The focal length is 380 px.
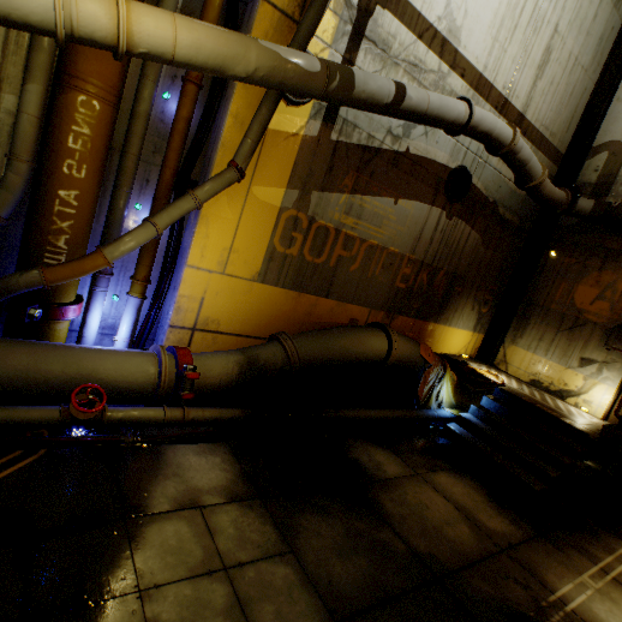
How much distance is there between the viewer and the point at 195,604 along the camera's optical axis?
3090 millimetres

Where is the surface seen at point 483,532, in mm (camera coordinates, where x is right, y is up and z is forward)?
(2372, -3053, 5429)

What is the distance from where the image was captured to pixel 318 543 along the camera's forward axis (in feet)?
13.7

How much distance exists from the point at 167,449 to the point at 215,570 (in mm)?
1730

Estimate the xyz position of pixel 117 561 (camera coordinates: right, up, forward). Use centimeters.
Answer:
(-163, -209, 319)

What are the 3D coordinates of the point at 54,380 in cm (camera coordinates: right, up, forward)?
(-303, -81, 446)

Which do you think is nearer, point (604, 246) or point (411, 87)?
point (411, 87)

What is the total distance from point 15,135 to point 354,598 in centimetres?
613

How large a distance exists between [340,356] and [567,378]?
699 centimetres

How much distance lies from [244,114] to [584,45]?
31.0 ft

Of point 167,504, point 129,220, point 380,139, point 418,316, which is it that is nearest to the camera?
point 167,504

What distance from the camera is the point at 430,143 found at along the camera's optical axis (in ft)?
26.4

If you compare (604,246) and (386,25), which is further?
(604,246)

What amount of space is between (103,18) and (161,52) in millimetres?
577

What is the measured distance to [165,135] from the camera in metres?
5.73

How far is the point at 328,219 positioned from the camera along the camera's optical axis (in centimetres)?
732

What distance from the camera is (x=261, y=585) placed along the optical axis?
11.3 ft

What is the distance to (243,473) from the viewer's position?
4834mm

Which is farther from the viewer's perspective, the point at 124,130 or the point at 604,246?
the point at 604,246

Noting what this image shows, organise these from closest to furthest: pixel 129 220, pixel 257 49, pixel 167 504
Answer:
pixel 167 504 < pixel 257 49 < pixel 129 220

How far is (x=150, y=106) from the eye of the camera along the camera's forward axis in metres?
5.17

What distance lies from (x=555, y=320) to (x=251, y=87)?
9652mm

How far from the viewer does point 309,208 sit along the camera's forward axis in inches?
276
